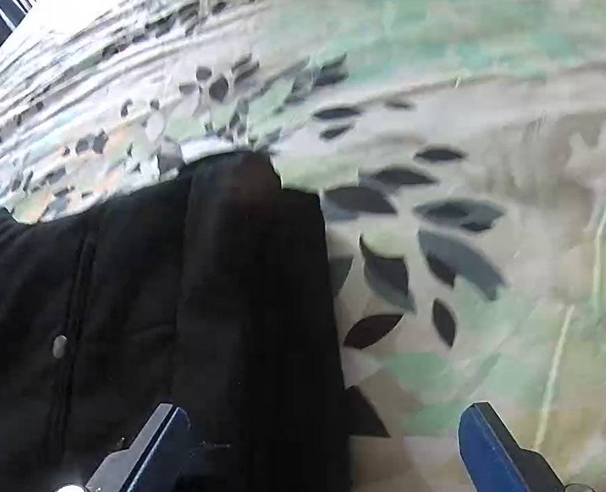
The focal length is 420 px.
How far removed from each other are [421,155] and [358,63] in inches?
5.17

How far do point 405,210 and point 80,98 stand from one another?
45.4cm

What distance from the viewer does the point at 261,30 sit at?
0.42 meters

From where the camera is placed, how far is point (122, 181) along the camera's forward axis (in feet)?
1.07

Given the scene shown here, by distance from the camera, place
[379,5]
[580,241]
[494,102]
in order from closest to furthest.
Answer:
[580,241], [494,102], [379,5]

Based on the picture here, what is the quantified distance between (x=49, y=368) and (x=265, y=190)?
0.459 feet

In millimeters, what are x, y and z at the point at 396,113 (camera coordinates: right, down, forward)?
(62, -91, 274)

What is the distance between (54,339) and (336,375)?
0.14 metres

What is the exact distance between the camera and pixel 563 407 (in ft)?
0.47

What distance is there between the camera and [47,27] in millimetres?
853

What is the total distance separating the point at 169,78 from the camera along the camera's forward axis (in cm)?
41.2

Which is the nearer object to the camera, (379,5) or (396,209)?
(396,209)

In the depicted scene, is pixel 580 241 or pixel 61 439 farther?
pixel 580 241

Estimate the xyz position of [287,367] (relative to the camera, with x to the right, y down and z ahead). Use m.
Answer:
(-0.007, 0.051, 0.173)

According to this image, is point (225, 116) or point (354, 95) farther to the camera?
point (225, 116)

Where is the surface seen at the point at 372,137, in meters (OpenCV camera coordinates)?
(0.044, -0.070, 0.265)

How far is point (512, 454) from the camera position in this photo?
0.08 metres

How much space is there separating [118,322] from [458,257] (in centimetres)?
16.5

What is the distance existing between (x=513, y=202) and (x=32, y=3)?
324.3 centimetres

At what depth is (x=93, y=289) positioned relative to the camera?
0.19 m

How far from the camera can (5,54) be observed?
911 mm

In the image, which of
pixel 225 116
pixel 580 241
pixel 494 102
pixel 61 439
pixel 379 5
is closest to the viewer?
pixel 61 439

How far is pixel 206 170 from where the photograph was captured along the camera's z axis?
0.19 metres
